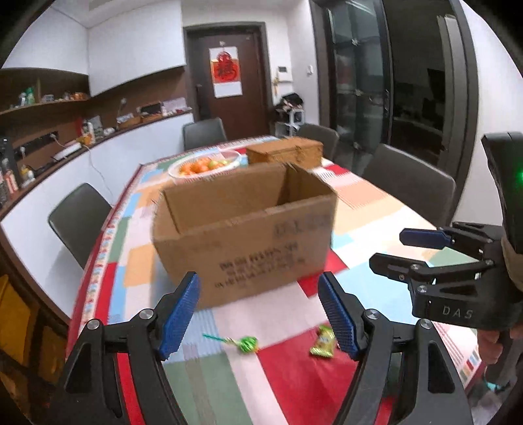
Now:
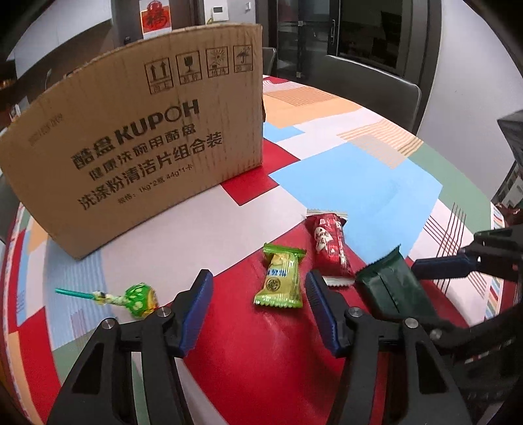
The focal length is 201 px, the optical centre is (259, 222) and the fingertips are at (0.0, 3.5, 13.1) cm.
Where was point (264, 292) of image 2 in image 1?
[315, 347]
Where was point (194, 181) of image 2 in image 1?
[283, 279]
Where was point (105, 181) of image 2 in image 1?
[234, 277]
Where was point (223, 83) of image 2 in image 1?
[312, 233]
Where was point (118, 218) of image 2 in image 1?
[232, 294]
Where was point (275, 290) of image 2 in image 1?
[321, 347]
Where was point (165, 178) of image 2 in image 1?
[268, 277]
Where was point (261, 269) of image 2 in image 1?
[315, 336]
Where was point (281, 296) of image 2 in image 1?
[324, 351]
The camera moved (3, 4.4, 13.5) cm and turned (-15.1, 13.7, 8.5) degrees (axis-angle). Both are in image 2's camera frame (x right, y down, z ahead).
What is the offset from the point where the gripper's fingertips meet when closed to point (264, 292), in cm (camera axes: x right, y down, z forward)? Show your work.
Same point in image 1: (315, 347)
Lens distortion: too large to triangulate
Depth by eye ≈ 12.3 cm
Right of the camera ≈ 0.3 cm
Down from the camera ≈ 4.5 cm
Offset = (right, down, depth) - fingertips = (0.3, 4.5, 12.3) - (0.0, 3.5, 13.1) = (0.3, 1.0, -0.8) cm
Between the fingers? yes
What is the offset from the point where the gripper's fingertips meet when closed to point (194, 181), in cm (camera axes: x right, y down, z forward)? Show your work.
Same point in image 1: (283, 279)
Lens distortion: too large to triangulate
Depth by eye ≈ 17.6 cm
Right of the camera ≈ -6.0 cm
Down from the camera ≈ -3.7 cm
Offset = (right, down, depth) - fingertips = (-6.0, -3.7, 17.6) - (0.0, 3.5, 13.1) = (-6.0, -7.2, 4.5) cm
Between the fingers? no
